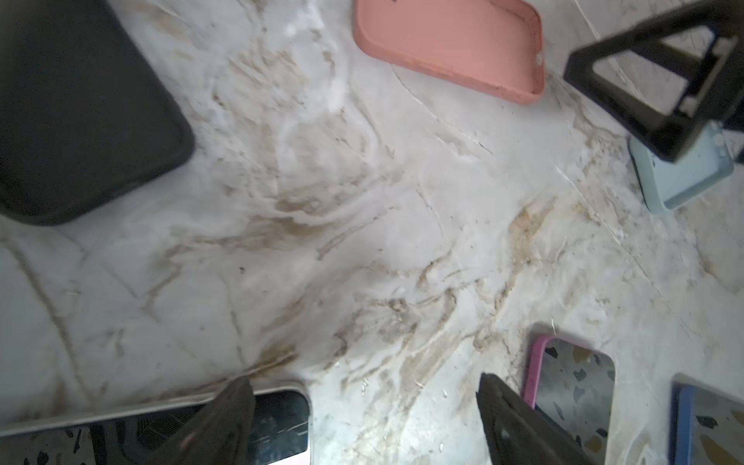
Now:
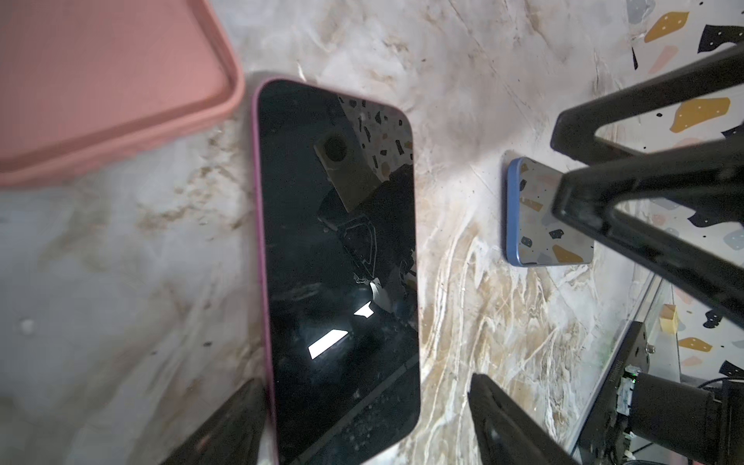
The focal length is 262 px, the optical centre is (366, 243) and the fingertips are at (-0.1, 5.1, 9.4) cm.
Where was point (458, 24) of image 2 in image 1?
[644, 280]
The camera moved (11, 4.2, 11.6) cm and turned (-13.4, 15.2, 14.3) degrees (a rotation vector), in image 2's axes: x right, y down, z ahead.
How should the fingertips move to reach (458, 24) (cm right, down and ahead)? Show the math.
In image 1: (644, 280)
Lens distortion: small, but non-square pixels can throw off triangulation
Depth by eye ≈ 15.9 cm
Right of the camera ≈ 5.6 cm
Down from the camera ≈ -12.5 cm
From the fingertips = (right, down, depth) − fingertips = (5.6, -12.5, 15.9) − (-0.1, 5.1, 9.4) = (5.7, -17.6, 6.5) cm
Would closing now pinch that exact spot? no
